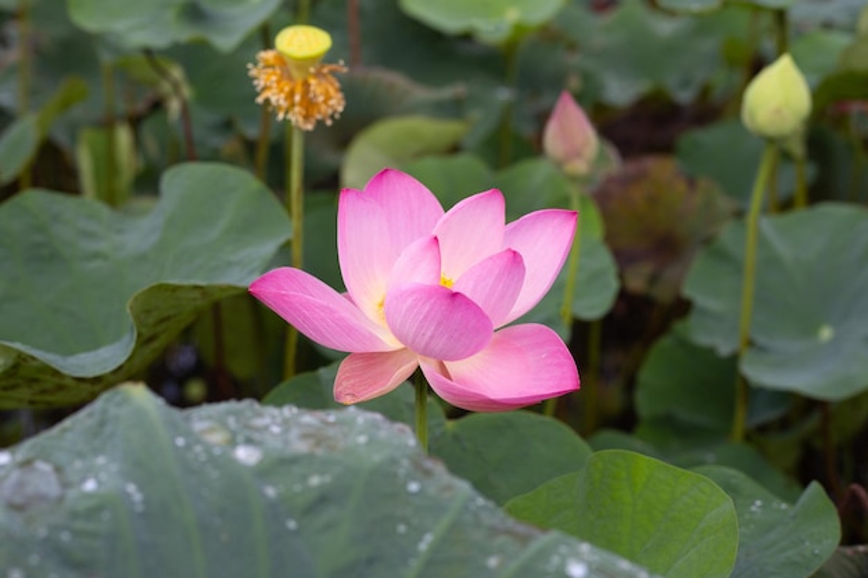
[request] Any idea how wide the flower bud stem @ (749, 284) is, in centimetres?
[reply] 1.0
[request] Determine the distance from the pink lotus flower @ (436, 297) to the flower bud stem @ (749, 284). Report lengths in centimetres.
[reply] 63.5
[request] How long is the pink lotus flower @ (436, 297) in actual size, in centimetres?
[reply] 18.6
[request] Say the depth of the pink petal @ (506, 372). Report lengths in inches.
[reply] 39.8
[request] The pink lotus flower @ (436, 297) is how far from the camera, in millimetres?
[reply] 969
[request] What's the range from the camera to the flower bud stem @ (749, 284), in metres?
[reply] 1.538
